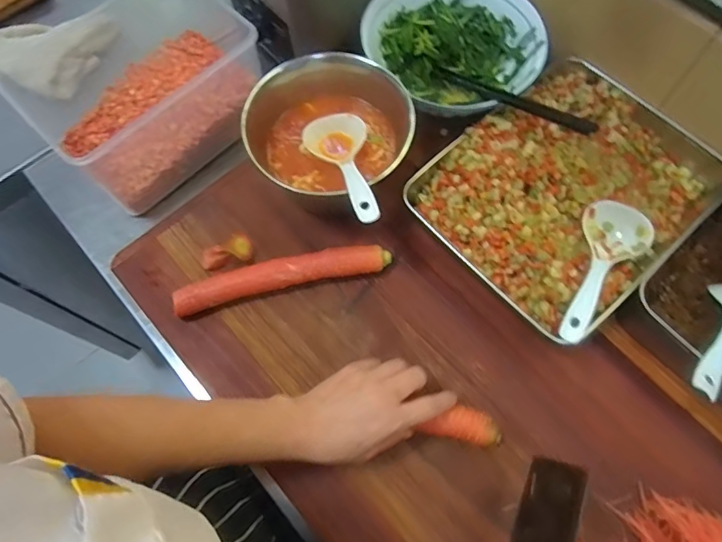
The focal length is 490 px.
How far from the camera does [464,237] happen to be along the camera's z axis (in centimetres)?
50.1

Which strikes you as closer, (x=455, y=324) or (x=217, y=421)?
(x=217, y=421)

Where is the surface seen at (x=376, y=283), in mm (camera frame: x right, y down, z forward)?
(16, 13, 528)

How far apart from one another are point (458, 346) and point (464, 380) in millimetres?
34

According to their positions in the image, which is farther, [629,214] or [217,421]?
[629,214]

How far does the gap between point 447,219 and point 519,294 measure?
0.103 metres

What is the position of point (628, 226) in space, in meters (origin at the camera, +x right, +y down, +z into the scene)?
(0.283, -0.047, 0.522)

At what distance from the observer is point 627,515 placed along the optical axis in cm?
44.5

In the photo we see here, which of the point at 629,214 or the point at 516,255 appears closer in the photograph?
the point at 516,255

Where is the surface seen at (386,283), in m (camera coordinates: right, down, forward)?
(0.027, 0.014, 0.526)

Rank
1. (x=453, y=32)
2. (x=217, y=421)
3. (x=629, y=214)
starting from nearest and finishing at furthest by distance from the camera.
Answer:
1. (x=217, y=421)
2. (x=629, y=214)
3. (x=453, y=32)

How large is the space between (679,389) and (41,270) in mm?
863

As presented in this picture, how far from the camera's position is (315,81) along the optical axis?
0.530 m

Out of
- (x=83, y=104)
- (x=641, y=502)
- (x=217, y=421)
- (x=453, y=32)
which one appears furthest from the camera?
(x=83, y=104)

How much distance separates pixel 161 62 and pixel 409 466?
53.0 centimetres

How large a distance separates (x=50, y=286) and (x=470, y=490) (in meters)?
0.709

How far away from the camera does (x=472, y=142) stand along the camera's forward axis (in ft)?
1.715

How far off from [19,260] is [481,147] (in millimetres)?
668

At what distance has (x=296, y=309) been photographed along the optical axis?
510mm

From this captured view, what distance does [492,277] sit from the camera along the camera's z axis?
487 mm

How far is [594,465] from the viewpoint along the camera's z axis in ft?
1.501

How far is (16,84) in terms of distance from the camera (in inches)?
23.48

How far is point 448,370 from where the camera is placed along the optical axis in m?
0.500
